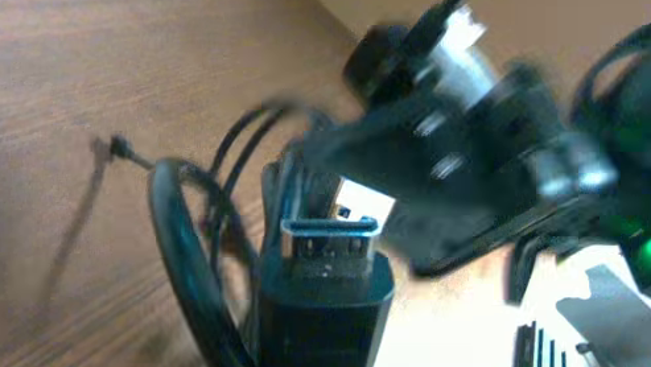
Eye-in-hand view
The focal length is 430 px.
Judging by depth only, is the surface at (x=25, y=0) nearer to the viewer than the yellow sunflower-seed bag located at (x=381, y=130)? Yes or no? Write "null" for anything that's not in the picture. null
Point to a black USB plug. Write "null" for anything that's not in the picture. (x=324, y=292)
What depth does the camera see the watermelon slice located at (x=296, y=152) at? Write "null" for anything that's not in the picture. null
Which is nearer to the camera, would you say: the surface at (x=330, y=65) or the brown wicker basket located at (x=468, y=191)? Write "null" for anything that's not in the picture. null
